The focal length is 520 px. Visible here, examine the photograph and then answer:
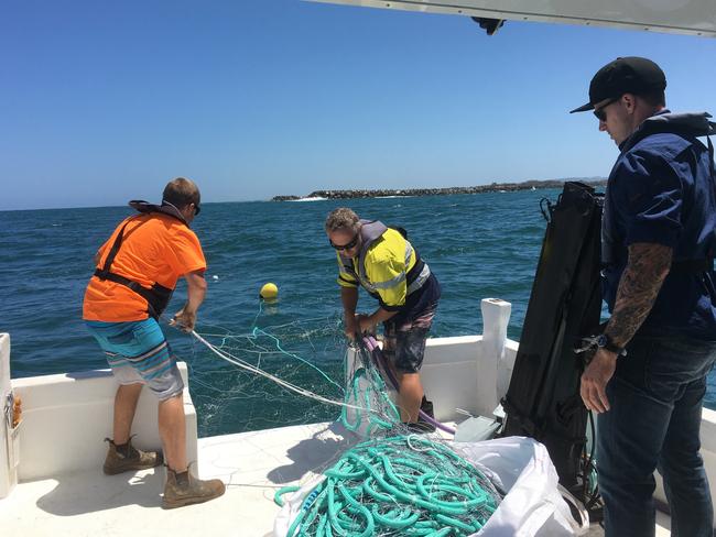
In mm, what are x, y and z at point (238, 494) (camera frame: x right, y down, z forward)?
(-648, 1226, 2842)

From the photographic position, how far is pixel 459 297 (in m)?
11.4

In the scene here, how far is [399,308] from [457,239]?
1902 centimetres

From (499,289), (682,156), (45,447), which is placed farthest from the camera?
(499,289)

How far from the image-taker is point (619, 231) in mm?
1759

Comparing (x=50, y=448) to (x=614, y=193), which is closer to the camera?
(x=614, y=193)

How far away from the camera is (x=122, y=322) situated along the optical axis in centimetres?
261

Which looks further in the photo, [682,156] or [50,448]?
[50,448]

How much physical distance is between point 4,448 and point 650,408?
3.00m

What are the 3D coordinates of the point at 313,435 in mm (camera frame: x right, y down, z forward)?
(-298, 1116, 3508)

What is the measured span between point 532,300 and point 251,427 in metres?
3.25

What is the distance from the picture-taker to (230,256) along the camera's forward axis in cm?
1989

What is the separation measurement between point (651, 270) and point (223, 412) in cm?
447

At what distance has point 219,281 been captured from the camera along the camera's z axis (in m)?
14.6

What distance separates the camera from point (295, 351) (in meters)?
6.71

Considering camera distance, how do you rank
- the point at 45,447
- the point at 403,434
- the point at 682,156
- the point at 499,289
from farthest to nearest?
the point at 499,289, the point at 45,447, the point at 403,434, the point at 682,156

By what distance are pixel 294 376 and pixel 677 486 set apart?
457cm

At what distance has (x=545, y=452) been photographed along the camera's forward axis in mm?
2021

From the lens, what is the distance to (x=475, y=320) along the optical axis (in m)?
9.35

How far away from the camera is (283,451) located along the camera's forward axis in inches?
130

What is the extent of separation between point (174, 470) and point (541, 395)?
1.89 meters

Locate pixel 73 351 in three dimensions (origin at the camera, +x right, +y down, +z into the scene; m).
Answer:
(-4.52, 1.32, 8.32)

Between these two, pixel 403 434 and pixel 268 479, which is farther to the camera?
pixel 268 479
